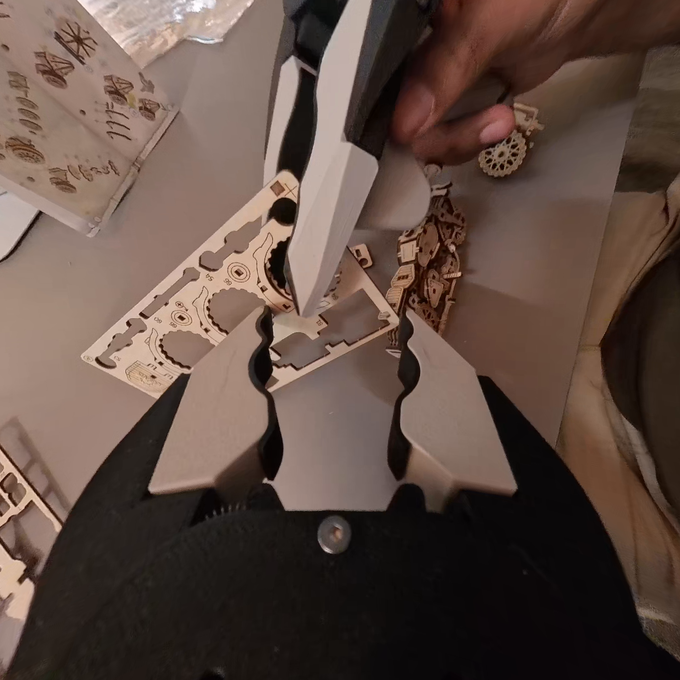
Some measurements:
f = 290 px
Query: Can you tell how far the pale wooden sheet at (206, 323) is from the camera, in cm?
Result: 14.7 cm
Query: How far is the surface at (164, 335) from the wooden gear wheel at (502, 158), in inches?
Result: 10.8 in
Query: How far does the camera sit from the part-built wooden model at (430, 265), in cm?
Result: 19.6 cm
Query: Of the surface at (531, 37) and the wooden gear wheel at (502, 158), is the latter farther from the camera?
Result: Yes
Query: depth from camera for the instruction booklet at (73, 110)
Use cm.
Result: 25.7 cm
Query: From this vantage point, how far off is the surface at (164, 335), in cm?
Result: 15.6 cm
